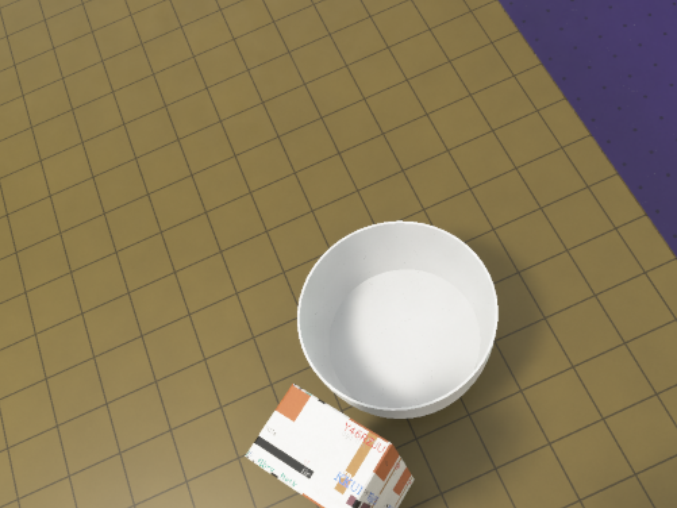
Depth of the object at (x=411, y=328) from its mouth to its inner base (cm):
4.6 centimetres
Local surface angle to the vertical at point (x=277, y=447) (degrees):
90°
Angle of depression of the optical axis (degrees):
63°
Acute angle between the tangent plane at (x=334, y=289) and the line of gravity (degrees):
12°
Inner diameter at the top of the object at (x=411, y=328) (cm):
9.9 centimetres
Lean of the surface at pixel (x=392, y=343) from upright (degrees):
90°
